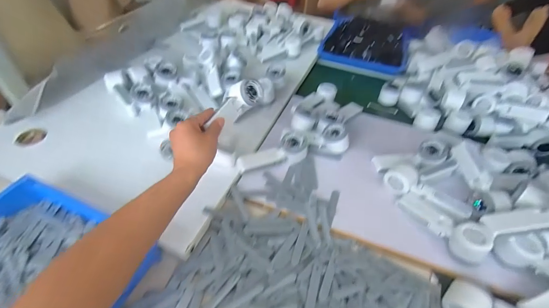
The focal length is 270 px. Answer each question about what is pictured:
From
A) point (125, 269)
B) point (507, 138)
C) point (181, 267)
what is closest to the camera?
point (125, 269)

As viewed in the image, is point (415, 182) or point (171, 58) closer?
point (415, 182)

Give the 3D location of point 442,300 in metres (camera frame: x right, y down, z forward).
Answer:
(0.280, 0.245, 0.459)

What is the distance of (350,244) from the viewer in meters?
0.528

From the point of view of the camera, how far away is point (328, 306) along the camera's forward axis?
0.447m

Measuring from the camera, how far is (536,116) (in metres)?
0.743

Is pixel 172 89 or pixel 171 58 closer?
pixel 172 89

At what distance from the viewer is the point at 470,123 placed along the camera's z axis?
0.747 meters

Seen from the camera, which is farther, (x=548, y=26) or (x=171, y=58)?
(x=548, y=26)

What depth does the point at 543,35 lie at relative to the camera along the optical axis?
45.04 inches

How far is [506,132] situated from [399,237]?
0.418m

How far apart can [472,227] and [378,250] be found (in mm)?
169

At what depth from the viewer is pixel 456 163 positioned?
23.77 inches

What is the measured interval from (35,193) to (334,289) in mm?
566

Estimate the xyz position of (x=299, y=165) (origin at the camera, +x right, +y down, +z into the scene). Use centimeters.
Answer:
(5.8, 2.6, 64.3)

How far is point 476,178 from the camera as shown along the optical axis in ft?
1.854

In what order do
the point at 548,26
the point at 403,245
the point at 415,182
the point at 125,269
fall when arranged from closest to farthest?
the point at 125,269
the point at 415,182
the point at 403,245
the point at 548,26

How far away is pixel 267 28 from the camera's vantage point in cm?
98.8

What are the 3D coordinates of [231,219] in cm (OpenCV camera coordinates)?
(-8.5, 13.0, 54.4)

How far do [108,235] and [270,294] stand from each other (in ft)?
0.893

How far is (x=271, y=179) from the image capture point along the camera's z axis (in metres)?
0.611

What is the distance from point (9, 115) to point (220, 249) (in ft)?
1.989

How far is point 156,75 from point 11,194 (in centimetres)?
39.6
